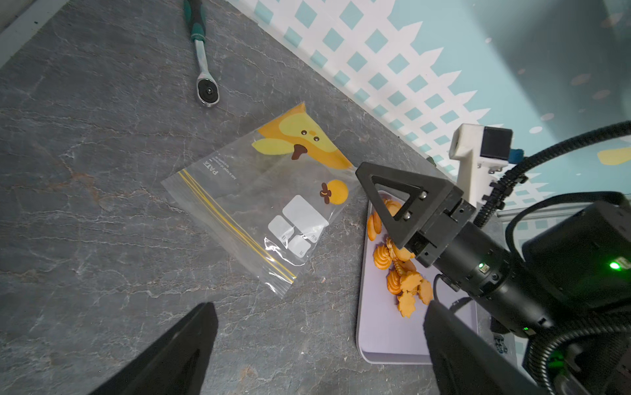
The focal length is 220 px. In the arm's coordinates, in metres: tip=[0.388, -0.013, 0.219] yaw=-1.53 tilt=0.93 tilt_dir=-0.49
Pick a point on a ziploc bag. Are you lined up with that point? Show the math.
Ziploc bag: at (266, 192)
Going straight down, the gripper lands at: (219, 283)
Gap right in the picture ≈ 0.049 m
Gap up in the picture ≈ 0.110 m
Picture right, in the arm's axes = (cos(yaw), sin(yaw)) = (cos(-1.53), sin(-1.53)) = (0.041, -0.999)
Picture up, in the arm's axes = (-sin(yaw), cos(yaw)) = (0.999, 0.041)
Move = gap right · picture right + gap up · picture up = 0.049 · (0.041, -0.999) + 0.110 · (0.999, 0.041) = (0.112, -0.044) m
Target = tip + move = (0.388, -0.013) + (0.112, -0.044) = (0.500, -0.057) m
Distance to move = √(0.112² + (-0.044)²) = 0.120 m
Lined up (within 0.02 m)? 0.120 ≥ 0.02, so no
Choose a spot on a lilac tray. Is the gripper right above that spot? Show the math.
Lilac tray: at (388, 336)
Going straight down, the gripper lands at: (219, 283)
Gap right in the picture ≈ 0.282 m
Gap up in the picture ≈ -0.093 m
Picture right, in the arm's axes = (cos(yaw), sin(yaw)) = (cos(-1.53), sin(-1.53)) = (0.041, -0.999)
Picture up, in the arm's axes = (-sin(yaw), cos(yaw)) = (0.999, 0.041)
Move = gap right · picture right + gap up · picture up = 0.282 · (0.041, -0.999) + (-0.093) · (0.999, 0.041) = (-0.081, -0.286) m
Target = tip + move = (0.388, -0.013) + (-0.081, -0.286) = (0.307, -0.299) m
Distance to move = √((-0.081)² + (-0.286)²) = 0.297 m
Lined up (within 0.02 m)? 0.297 ≥ 0.02, so no
